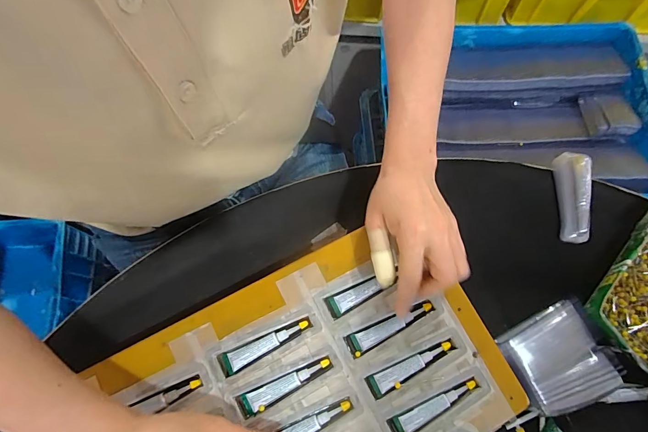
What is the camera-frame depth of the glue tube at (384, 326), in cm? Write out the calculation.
Opposite edges: (349, 349), (429, 301)
Physical size across the view ~ 9.1 cm
Size in the image = sqrt((429 - 349)**2 + (349 - 301)**2) = 93 px
Focal length ~ 350 px
Depth = focal length * physical size / size in the image = 350 * 9.1 / 93 = 34.2 cm
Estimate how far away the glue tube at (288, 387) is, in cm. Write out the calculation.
Opposite edges: (240, 409), (332, 363)
Physical size across the view ~ 9.6 cm
Size in the image = sqrt((332 - 240)**2 + (409 - 363)**2) = 103 px
Depth = focal length * physical size / size in the image = 350 * 9.6 / 103 = 32.6 cm
